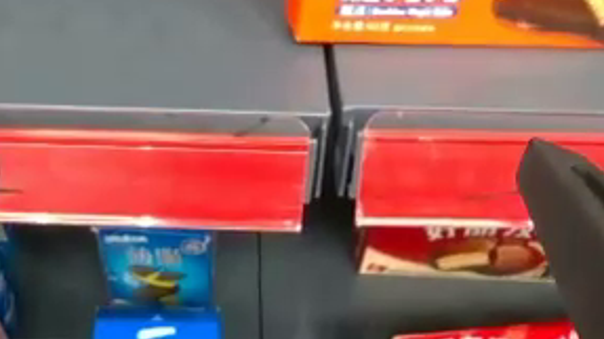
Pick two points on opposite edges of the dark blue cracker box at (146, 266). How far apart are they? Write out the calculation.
True size ≈ 9.5 cm
Edge pixels: (103, 265), (210, 268)
Size in the image = √((210 - 103)² + (268 - 265)²) = 107 px
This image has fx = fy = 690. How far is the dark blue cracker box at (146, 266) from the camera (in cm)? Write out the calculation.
Distance = focal length · true size / size in the image = 690 · 9.5 / 107 = 61.3 cm
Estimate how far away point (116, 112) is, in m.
0.266
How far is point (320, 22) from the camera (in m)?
0.274
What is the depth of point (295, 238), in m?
0.705
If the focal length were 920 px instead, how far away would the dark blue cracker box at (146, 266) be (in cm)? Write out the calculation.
Distance = focal length · true size / size in the image = 920 · 9.5 / 107 = 81.7 cm
